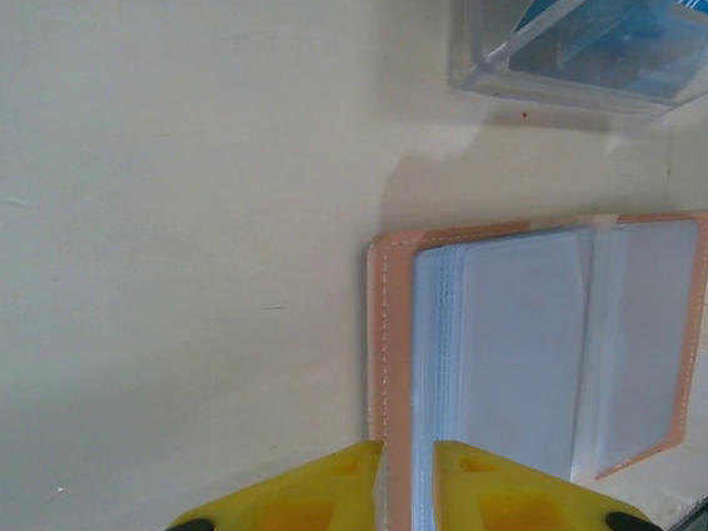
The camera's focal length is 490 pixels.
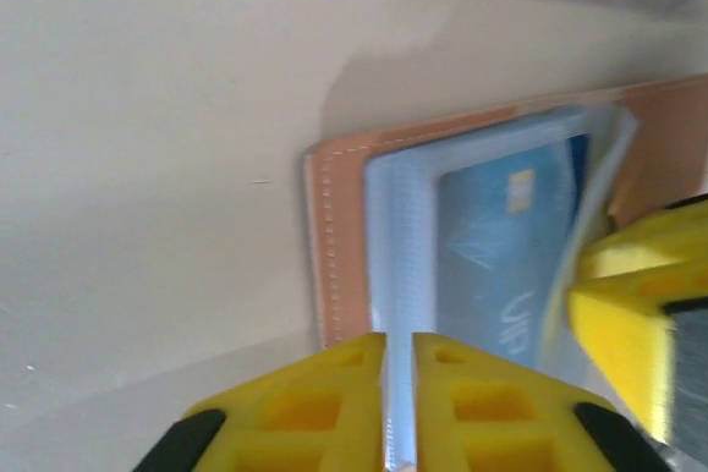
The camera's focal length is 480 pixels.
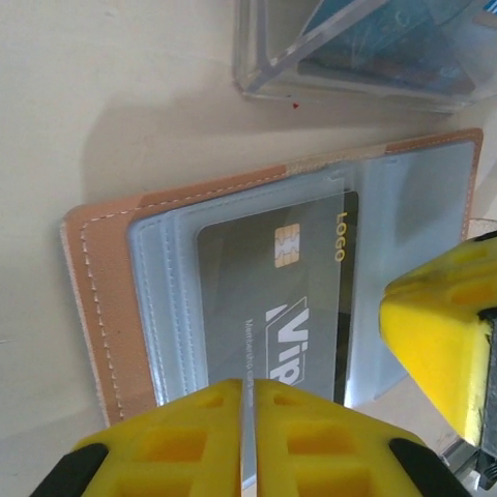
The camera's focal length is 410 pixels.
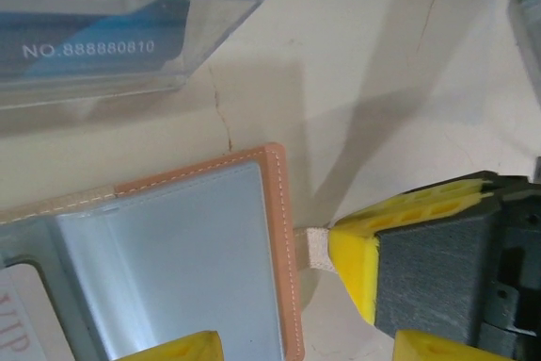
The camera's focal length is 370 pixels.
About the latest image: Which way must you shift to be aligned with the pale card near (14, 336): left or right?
left
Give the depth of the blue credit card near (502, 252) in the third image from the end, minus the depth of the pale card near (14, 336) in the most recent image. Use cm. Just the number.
3.8
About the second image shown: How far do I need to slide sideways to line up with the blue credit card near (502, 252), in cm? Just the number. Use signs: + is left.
-2.7
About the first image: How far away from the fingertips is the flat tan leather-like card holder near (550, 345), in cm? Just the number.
7.4
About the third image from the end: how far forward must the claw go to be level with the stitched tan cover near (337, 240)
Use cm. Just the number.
2.5
